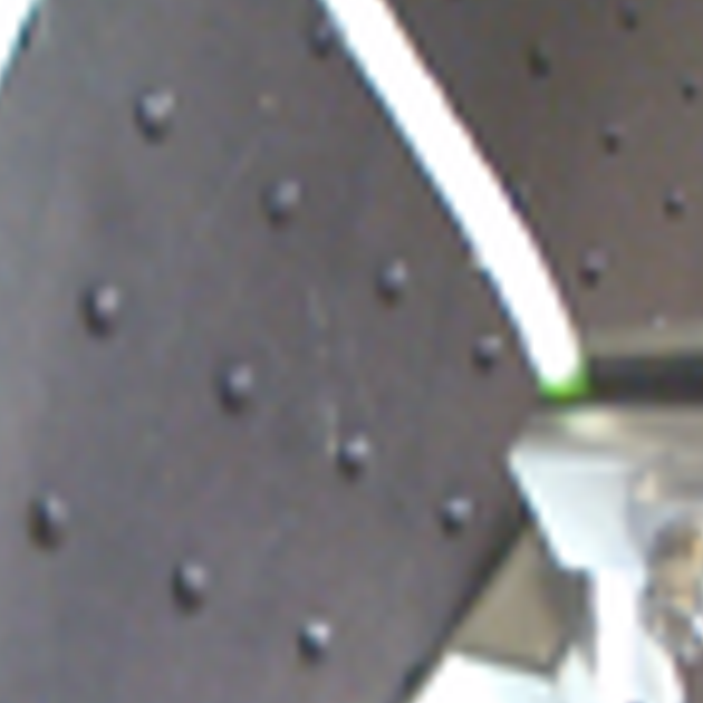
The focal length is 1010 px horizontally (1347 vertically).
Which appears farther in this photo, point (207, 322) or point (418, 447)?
point (418, 447)

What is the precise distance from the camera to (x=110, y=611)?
138mm

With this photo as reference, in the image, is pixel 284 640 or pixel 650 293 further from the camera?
pixel 650 293

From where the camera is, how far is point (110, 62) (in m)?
0.142

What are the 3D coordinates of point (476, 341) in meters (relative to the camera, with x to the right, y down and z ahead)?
(0.023, -0.001, 0.183)

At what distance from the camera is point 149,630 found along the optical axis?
142 millimetres

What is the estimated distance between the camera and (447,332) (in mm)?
179

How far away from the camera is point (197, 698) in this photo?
0.146m

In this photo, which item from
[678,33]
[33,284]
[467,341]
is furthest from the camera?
[678,33]

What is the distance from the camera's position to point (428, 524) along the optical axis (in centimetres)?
17.4

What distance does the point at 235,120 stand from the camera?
155 millimetres

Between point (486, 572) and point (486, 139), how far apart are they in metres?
0.060

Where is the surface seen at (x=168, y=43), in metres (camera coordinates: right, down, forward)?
(-0.027, -0.035, 0.148)

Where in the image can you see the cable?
(418,91)

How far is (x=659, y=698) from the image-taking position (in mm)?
171

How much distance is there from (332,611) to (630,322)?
8.8 centimetres

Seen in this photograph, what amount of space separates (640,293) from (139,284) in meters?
0.116

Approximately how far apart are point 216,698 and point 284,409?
0.035 metres
